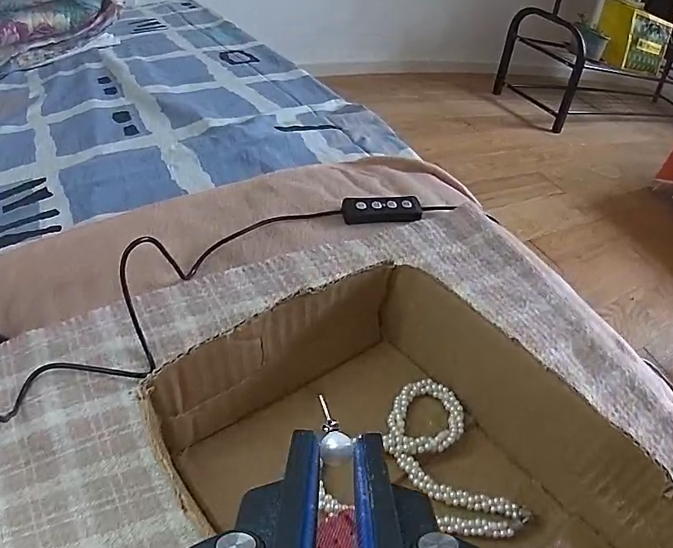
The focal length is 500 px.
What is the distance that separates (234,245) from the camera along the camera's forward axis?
0.370m

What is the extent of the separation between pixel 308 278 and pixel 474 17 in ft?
5.876

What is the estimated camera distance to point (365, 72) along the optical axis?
1686 mm

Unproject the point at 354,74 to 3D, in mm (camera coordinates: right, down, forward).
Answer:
(62, -692, 1651)

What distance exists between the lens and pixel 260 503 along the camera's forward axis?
8.8cm

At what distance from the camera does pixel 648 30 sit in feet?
5.029

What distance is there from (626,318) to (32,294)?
96.7cm

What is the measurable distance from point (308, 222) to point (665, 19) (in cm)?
216.4

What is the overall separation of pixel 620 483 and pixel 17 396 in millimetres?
338

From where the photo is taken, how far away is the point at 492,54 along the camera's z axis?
6.179 ft

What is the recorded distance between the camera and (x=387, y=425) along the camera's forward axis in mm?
263

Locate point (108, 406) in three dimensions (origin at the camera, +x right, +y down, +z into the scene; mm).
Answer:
(-128, 72, 255)

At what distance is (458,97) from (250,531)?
5.672 ft

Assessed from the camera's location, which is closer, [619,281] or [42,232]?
[42,232]

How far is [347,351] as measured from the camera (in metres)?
0.292

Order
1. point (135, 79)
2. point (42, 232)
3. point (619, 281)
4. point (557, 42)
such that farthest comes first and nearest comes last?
1. point (557, 42)
2. point (619, 281)
3. point (135, 79)
4. point (42, 232)

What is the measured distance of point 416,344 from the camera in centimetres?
29.2

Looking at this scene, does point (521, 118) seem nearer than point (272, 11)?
No

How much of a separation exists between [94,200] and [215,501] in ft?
1.051

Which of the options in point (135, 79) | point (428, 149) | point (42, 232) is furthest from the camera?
point (428, 149)

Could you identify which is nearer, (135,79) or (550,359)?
(550,359)

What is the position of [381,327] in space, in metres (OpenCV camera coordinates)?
(0.028, 0.032, 0.307)

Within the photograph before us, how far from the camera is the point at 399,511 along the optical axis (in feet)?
0.278
